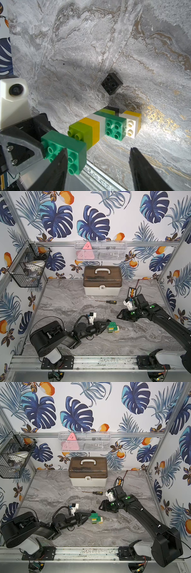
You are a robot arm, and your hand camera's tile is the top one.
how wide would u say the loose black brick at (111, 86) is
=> Just about 1.4 inches.
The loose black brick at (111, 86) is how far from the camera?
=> The depth is 8.4 inches.
